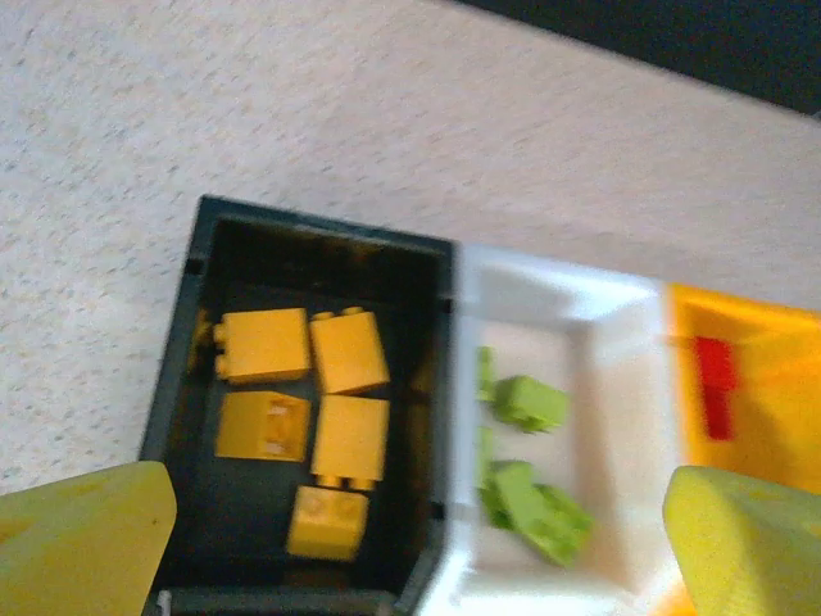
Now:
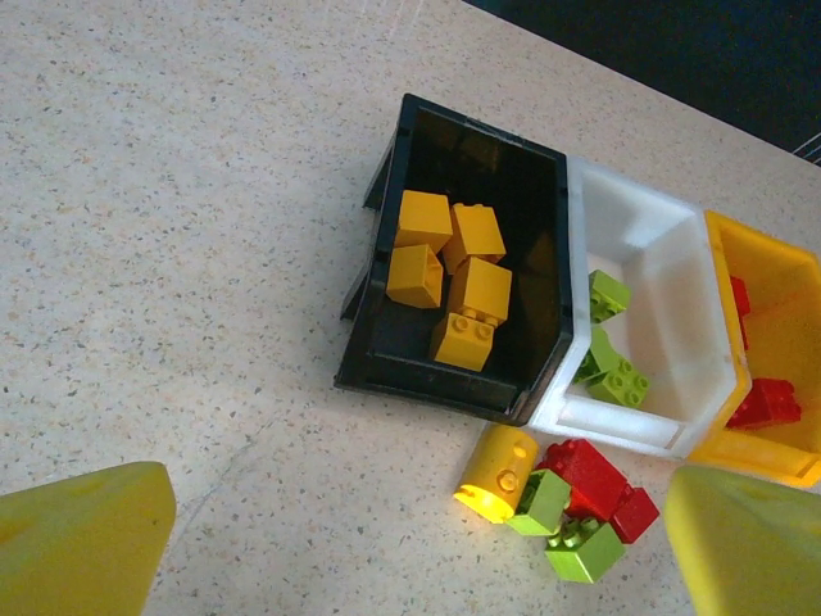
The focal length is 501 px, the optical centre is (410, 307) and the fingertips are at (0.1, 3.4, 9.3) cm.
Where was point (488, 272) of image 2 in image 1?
[354, 418]
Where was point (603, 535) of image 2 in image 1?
out of view
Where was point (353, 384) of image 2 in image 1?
out of view
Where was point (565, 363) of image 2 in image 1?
[440, 579]
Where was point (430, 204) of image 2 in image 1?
[273, 328]
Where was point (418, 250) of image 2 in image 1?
[256, 402]
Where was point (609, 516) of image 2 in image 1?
out of view
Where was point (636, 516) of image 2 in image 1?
out of view
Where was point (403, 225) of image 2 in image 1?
[230, 370]
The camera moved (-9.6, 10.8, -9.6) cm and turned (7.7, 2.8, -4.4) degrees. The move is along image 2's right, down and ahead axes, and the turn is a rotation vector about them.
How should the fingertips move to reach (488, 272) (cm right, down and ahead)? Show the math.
In image 1: (354, 418)
Lens distortion: small
With the camera's turn undone = (354, 418) rotated by (-7.7, -2.8, 4.4) degrees = (315, 486)
Shift in y = 486 − 272 = 214 px
Pixels from centre = 486 − 307 = 179 px
Depth = (focal length × move down − pixels from centre × move ahead) / shift = (501 × 10.8 − 179 × (-9.6)) / 214 = (5410.8 − (-1718.4)) / 214 = 7129.2 / 214 = 33.3 cm
Right of the camera = (x − centre x) × depth / focal length = (488 − 410) × 33.3 / 501 = 5.2 cm
Down from the camera = (y − centre y) × depth / focal length = (272 − 307) × 33.3 / 501 = -2.3 cm
From the fingertips = (right, down, depth) − fingertips = (5.2, -2.3, 33.3) − (0.1, 3.4, 9.3) = (5.1, -5.7, 24.0) cm
If I closed now, would that point be between the fingertips? no
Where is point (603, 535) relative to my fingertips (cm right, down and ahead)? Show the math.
In image 1: out of view, so can't triangulate
Estimated depth ≈ 28.9 cm
Right of the camera ≈ 11.3 cm
Down from the camera ≈ 13.3 cm
From the fingertips = (right, down, depth) − fingertips = (11.3, 13.3, 28.9) − (0.1, 3.4, 9.3) = (11.2, 9.9, 19.6) cm
If I closed now, would that point be between the fingertips? no
